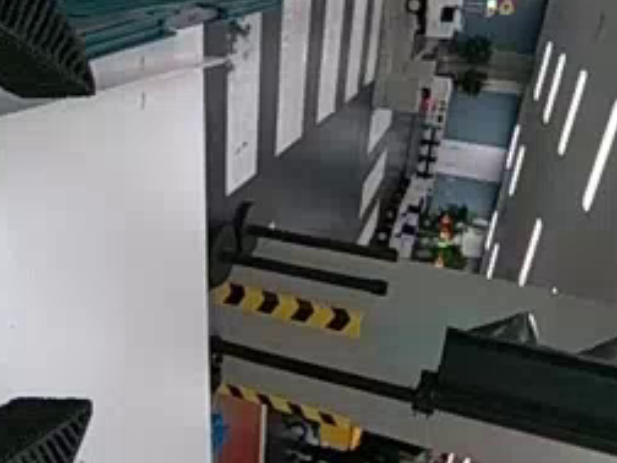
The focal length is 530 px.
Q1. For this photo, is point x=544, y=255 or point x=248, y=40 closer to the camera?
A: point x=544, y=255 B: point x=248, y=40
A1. B: point x=248, y=40

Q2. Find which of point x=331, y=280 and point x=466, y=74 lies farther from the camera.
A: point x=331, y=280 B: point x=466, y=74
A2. B: point x=466, y=74

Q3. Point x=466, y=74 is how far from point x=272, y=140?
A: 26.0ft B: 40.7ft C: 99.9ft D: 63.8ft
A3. B: 40.7ft

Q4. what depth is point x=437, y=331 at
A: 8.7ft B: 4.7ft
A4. A: 8.7ft

